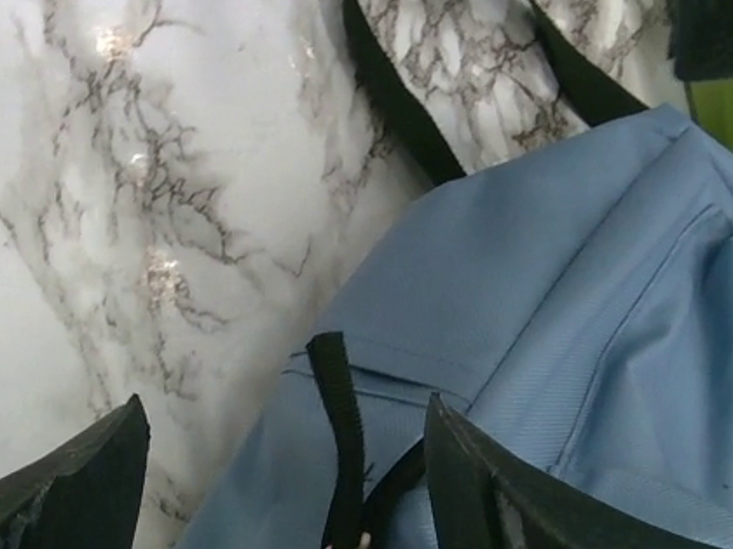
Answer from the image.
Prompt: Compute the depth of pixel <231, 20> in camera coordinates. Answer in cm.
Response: 27.5 cm.

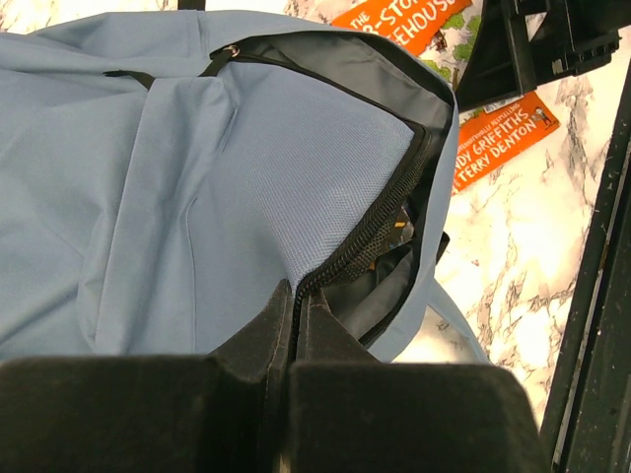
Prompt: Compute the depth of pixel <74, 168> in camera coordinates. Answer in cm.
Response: 28.1 cm.

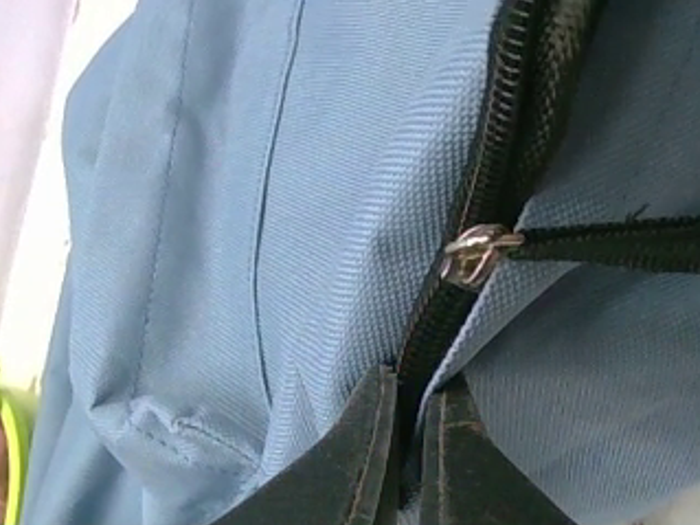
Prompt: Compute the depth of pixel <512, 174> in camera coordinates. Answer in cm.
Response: 13.1 cm.

